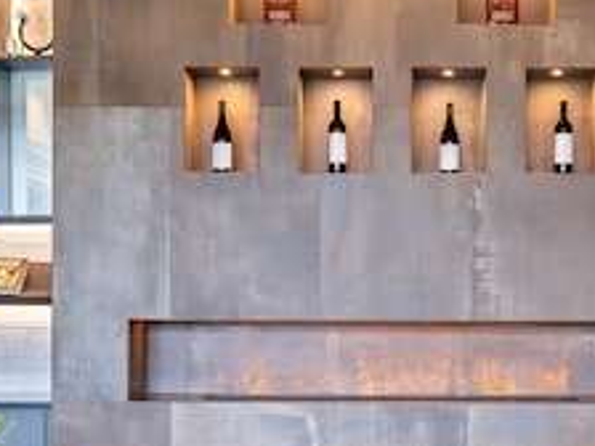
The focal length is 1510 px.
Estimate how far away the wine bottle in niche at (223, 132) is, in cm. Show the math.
Edge pixels: (222, 100), (222, 172)
True size ≈ 30.4 cm
Size in the image = 172 − 100 = 72 px
Depth = focal length × true size / size in the image = 1510 × 30.4 / 72 = 637.6 cm
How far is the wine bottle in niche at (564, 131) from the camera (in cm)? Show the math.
Edge pixels: (563, 99), (563, 173)
True size ≈ 31.5 cm
Size in the image = 173 − 99 = 74 px
Depth = focal length × true size / size in the image = 1510 × 31.5 / 74 = 642.8 cm
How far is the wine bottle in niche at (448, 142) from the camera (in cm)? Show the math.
Edge pixels: (450, 102), (449, 173)
True size ≈ 30.4 cm
Size in the image = √((450 − 449)² + (173 − 102)²) = 71 px
Depth = focal length × true size / size in the image = 1510 × 30.4 / 71 = 646.5 cm
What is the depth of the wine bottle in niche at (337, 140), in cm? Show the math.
Edge pixels: (337, 99), (337, 172)
True size ≈ 31.2 cm
Size in the image = 172 − 99 = 73 px
Depth = focal length × true size / size in the image = 1510 × 31.2 / 73 = 645.4 cm
